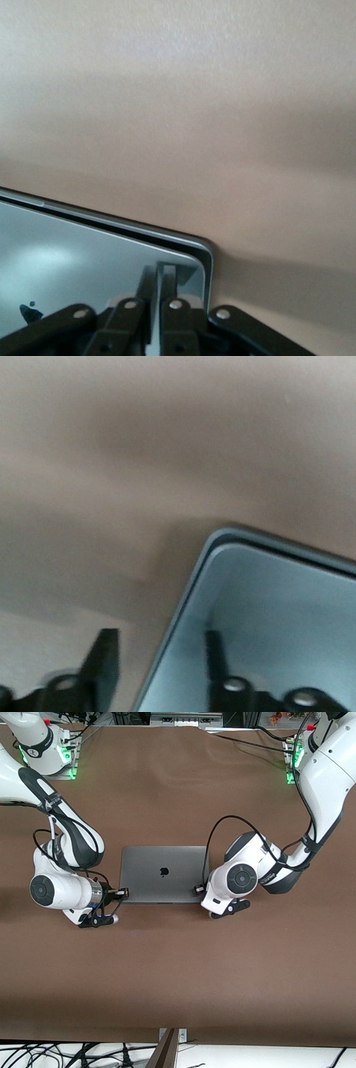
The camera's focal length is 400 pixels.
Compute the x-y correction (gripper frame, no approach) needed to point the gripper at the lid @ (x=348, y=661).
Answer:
8.4 centimeters to the right, then 1.2 centimeters down
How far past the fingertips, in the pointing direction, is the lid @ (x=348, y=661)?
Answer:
1.5 centimeters
